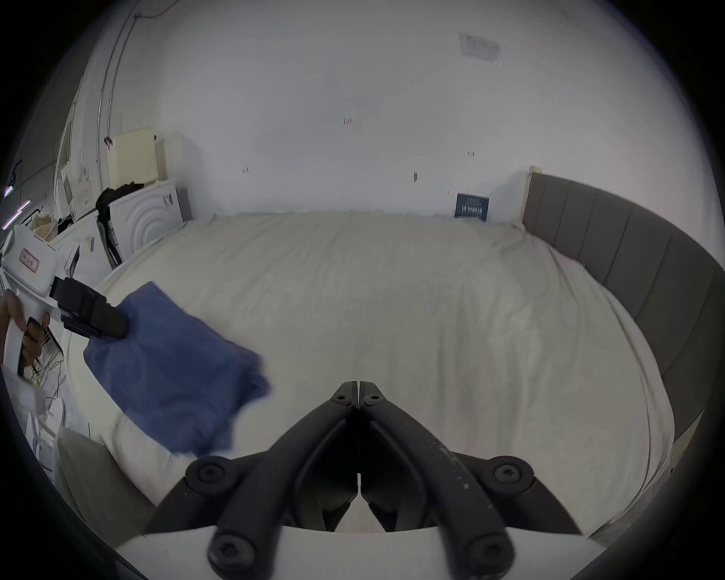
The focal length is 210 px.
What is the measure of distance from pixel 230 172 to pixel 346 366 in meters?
1.409

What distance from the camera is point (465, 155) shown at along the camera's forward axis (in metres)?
0.836

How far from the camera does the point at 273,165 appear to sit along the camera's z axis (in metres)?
1.009

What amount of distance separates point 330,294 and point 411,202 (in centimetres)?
82.8

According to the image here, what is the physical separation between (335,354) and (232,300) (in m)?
0.257

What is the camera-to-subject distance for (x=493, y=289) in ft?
1.329

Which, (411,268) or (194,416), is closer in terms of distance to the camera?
(194,416)

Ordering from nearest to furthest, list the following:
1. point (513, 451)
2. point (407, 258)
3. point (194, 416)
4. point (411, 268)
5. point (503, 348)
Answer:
point (513, 451), point (194, 416), point (503, 348), point (411, 268), point (407, 258)

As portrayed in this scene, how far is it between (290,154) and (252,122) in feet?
1.129

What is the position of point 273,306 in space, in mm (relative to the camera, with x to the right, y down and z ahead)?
(-166, 29, 378)

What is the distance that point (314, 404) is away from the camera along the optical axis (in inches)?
9.16

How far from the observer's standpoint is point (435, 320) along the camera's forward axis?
0.343 meters

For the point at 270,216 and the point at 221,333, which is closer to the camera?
the point at 221,333

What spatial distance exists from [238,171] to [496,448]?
61.59 inches

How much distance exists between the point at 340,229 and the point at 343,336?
0.508 meters

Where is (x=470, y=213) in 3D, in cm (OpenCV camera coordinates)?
(56.4, -40.6, 98.8)

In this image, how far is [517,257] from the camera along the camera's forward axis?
52.7 cm

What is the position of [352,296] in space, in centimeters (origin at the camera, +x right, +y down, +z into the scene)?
(-2.0, 1.0, 40.1)

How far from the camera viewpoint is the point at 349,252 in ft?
1.843

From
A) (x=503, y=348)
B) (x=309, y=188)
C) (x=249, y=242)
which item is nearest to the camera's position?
(x=503, y=348)

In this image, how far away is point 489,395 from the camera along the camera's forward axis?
0.226m

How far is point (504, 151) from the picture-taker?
77.1 centimetres

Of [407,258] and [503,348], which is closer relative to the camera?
[503,348]
